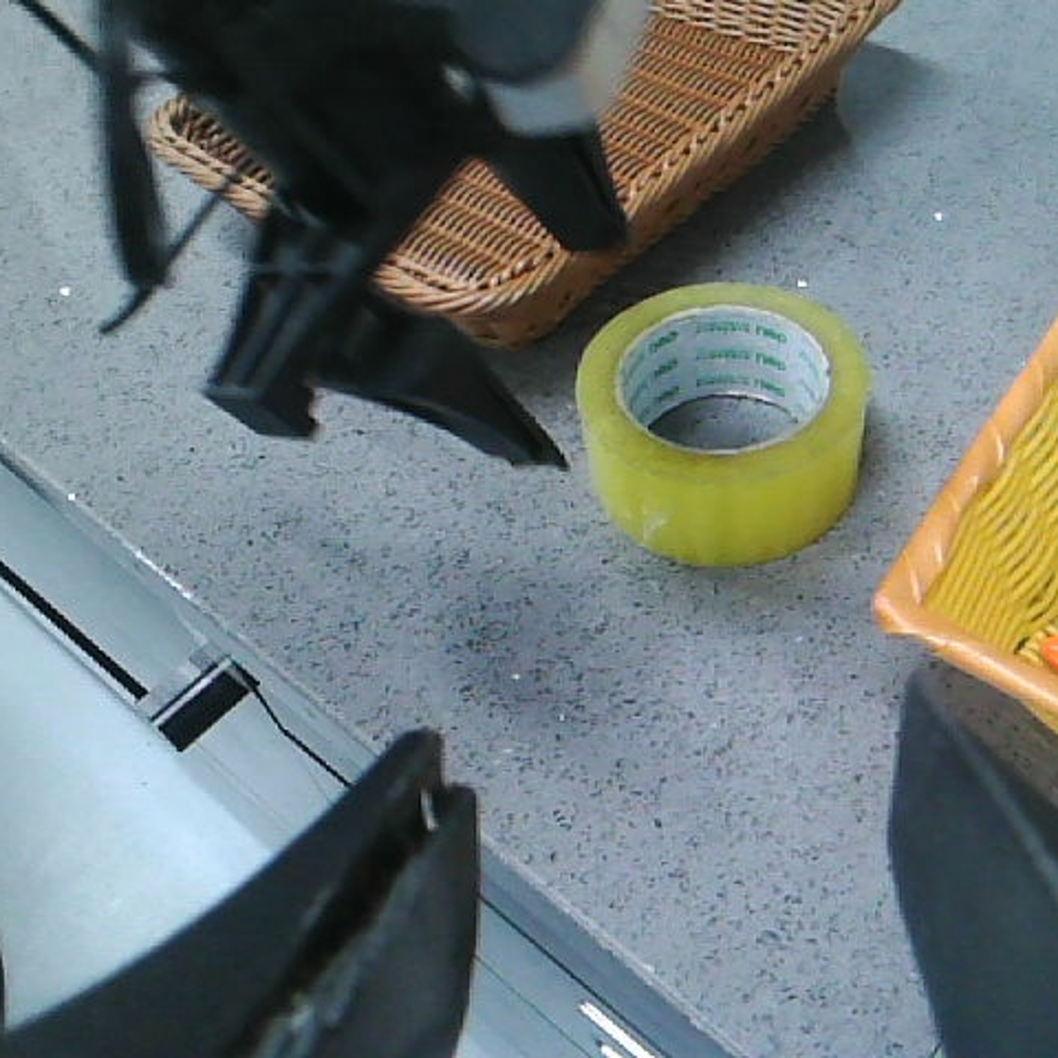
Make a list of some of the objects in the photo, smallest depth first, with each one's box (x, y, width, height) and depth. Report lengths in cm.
yellow tape roll: [577, 284, 294, 282]; 44.5 cm
brown wicker basket: [150, 0, 749, 346]; 61.5 cm

